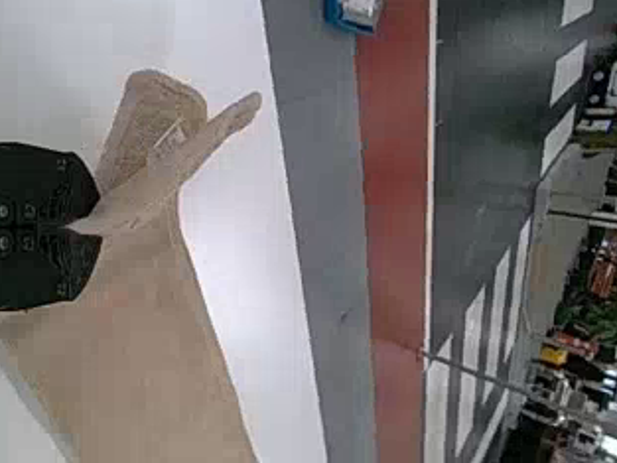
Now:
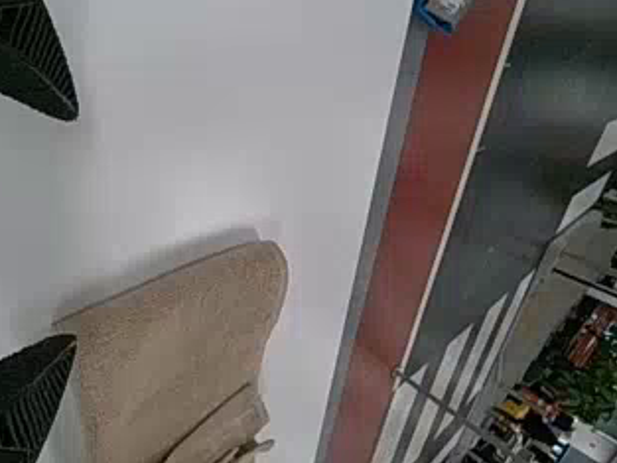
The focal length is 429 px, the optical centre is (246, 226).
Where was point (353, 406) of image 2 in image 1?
[389, 397]
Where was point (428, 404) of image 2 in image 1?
[464, 377]
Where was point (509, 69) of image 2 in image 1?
[443, 44]
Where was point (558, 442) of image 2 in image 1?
[608, 375]
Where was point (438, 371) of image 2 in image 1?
[465, 340]
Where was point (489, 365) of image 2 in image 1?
[515, 319]
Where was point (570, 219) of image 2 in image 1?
[550, 160]
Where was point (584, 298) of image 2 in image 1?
[590, 229]
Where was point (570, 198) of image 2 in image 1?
[543, 139]
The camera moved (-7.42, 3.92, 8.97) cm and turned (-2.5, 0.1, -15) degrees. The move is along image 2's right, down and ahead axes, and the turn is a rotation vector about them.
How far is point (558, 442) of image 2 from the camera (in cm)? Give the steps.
Same point in image 1: (608, 375)
Lens distortion: small
Corrected for the turn = (608, 375) rotated by (2.5, -0.1, 15) degrees = (553, 441)
Shift in x = 553 - 558 = -5 px, too small to triangulate
Depth by eye ≈ 784.9 cm
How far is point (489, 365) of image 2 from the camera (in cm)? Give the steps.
Same point in image 1: (515, 319)
Lens distortion: small
Corrected for the turn = (515, 319) rotated by (2.5, -0.1, 15) degrees = (480, 365)
Shift in x = 480 - 489 = -9 px, too small to triangulate
Depth by eye ≈ 579.8 cm
